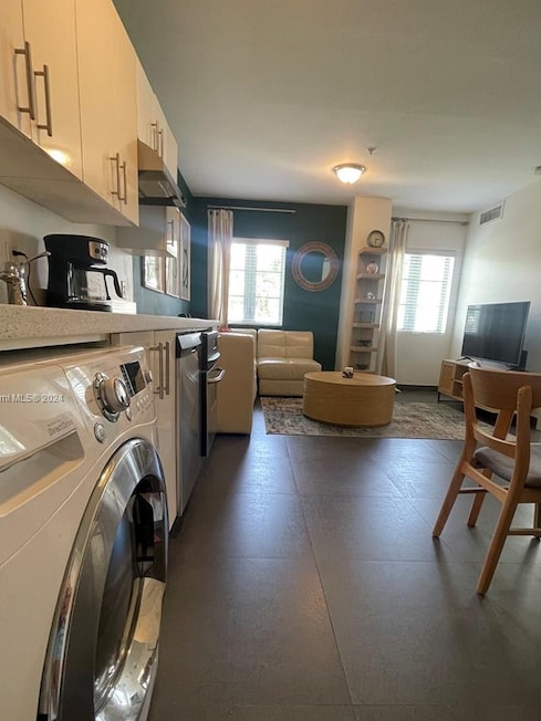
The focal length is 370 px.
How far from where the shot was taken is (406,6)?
6.78ft

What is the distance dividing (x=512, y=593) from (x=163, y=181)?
8.28ft

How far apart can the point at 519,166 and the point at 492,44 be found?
6.85 feet

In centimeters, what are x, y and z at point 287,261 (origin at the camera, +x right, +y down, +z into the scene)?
(25, -142, 570)

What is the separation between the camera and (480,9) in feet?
6.79

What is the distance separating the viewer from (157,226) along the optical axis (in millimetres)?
2560

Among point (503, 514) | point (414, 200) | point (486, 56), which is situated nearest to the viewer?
point (503, 514)

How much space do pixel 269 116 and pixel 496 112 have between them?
67.8 inches

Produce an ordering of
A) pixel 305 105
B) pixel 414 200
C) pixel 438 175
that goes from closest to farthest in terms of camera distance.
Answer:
pixel 305 105 < pixel 438 175 < pixel 414 200

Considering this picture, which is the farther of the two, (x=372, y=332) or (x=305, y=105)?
(x=372, y=332)

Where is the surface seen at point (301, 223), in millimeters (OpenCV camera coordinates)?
(456, -1946, 5672)

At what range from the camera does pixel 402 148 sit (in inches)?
144

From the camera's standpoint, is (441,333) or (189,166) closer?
(189,166)

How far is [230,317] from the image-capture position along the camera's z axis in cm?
577

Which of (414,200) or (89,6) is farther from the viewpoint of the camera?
(414,200)

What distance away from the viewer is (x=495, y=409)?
4.71ft

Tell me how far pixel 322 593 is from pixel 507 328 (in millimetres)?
4138

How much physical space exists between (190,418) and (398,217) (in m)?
5.15

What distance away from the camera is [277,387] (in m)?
4.75

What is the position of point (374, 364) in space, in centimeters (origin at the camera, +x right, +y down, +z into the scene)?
(156, 10, 557)

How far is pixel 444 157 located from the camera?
3.83 meters

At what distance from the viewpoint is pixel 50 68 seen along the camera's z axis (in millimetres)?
1188

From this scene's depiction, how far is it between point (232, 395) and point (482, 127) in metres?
2.97
